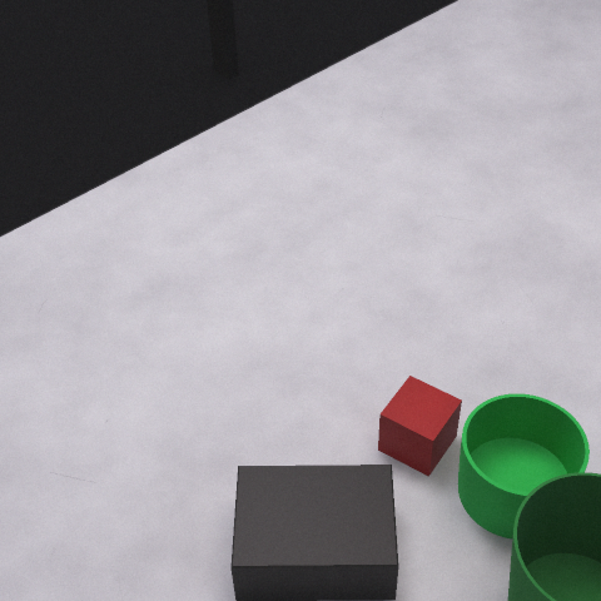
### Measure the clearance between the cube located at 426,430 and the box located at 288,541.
2.4 cm

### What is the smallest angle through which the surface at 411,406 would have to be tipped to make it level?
0°

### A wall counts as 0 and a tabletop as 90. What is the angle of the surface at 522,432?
4°

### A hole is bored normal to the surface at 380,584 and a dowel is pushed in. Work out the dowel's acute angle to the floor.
0°

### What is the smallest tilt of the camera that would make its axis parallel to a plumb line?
45°

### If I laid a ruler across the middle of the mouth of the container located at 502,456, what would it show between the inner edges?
5.7 cm

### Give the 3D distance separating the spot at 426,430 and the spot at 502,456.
4.7 cm

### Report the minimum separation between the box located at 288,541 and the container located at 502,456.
3.5 cm

